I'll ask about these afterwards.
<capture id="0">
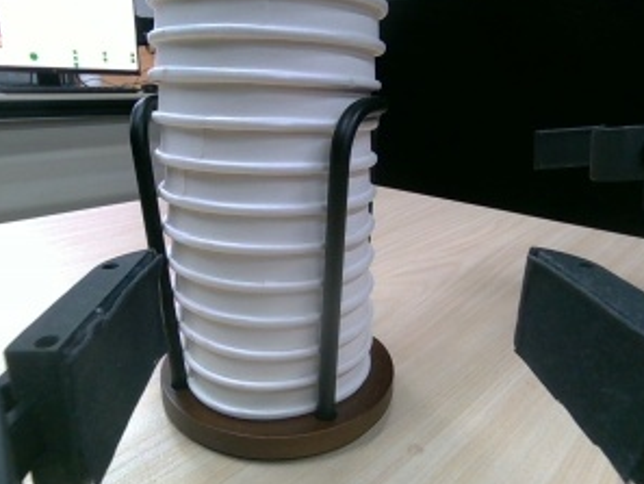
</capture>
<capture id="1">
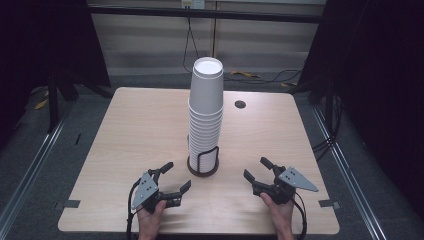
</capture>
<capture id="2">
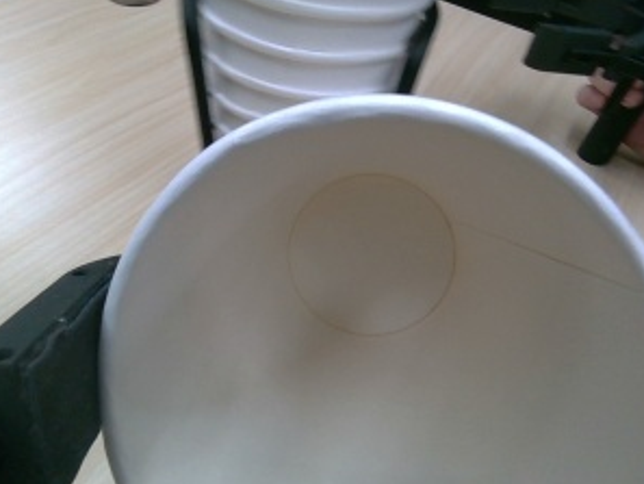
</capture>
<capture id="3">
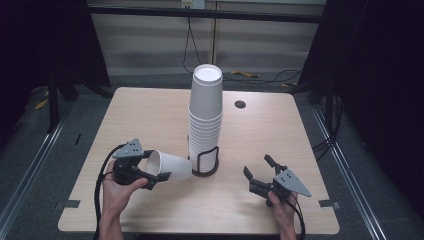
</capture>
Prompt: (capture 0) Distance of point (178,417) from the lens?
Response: Depth: 187 mm.

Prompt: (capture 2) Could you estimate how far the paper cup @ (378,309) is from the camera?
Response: Depth: 104 mm.

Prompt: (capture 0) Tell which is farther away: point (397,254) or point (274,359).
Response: It would be point (397,254).

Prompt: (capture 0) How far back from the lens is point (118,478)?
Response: Depth: 166 mm.

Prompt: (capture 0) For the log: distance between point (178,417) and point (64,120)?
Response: They're about 1385 mm apart.

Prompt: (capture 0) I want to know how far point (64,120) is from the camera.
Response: 1313 mm.

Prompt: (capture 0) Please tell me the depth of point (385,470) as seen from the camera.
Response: Point (385,470) sits about 177 mm away.

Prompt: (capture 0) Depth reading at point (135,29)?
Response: 1620 mm from the camera.

